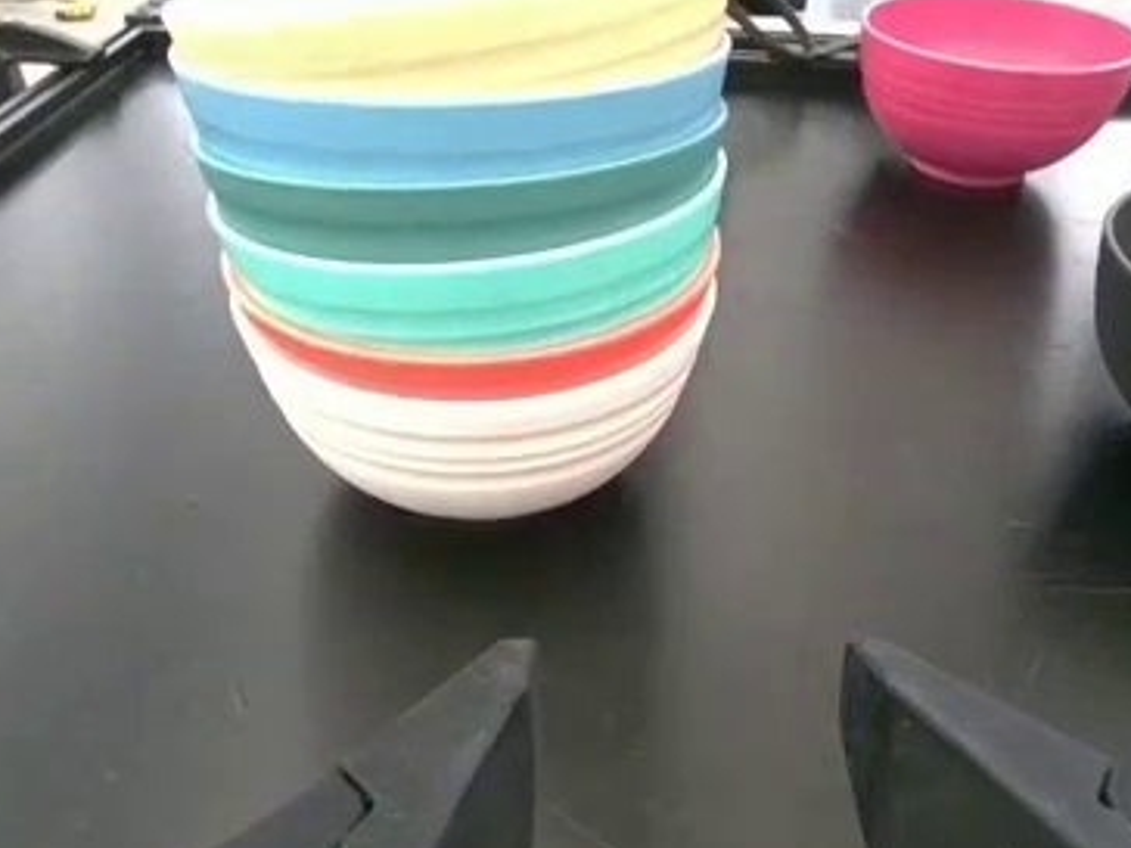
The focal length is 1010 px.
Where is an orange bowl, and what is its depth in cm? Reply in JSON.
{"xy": [371, 368], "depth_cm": 25.6}
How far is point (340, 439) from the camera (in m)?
0.28
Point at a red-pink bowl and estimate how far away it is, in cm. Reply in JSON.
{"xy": [974, 85], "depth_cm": 48.8}
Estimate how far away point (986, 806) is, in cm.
7.4
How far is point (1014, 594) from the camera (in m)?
0.32
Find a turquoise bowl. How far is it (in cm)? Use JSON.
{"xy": [539, 299], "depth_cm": 24.6}
